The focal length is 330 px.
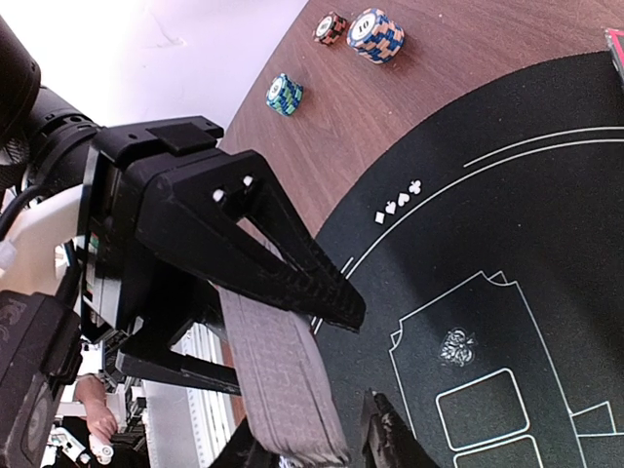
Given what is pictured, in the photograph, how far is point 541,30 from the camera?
13.9 cm

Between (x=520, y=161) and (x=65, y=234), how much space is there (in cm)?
20.0

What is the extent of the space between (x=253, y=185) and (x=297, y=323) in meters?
0.054

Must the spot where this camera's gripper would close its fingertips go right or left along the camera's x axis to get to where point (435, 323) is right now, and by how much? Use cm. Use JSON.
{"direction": "right", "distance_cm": 6.3}

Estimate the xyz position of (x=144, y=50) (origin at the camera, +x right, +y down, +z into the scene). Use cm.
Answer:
(-27.7, -29.1, 42.8)

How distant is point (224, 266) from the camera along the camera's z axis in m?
0.093

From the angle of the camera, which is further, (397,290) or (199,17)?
(199,17)

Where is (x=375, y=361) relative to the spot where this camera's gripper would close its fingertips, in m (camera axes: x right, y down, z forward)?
(0.035, 0.026, 0.102)

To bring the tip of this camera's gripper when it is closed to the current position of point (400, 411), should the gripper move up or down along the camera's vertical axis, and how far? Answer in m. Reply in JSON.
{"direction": "down", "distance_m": 0.051}

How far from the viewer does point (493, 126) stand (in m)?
0.160

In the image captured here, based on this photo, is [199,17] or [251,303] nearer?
[251,303]

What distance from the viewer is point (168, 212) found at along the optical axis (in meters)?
0.082

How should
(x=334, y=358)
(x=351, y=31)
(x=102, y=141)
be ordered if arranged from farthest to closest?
1. (x=351, y=31)
2. (x=334, y=358)
3. (x=102, y=141)

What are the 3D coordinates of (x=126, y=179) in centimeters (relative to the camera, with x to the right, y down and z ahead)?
(-5.2, -1.4, 8.0)

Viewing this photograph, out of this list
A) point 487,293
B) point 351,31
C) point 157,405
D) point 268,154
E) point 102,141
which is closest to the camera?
point 102,141

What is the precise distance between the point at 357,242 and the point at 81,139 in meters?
0.180

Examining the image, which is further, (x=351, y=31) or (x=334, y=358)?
(x=351, y=31)

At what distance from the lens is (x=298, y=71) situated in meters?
0.365

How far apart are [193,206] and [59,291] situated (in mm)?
54

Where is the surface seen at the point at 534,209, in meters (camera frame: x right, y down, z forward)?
(0.105, -0.011, 0.135)

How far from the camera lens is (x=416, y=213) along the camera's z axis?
0.635ft

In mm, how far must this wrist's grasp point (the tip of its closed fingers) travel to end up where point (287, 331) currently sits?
27

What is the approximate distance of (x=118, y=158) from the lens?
8.1cm

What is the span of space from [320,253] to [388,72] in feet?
0.613

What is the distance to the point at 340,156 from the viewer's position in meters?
0.268

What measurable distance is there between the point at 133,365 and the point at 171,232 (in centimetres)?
7.2

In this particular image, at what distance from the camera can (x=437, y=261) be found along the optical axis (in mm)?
176
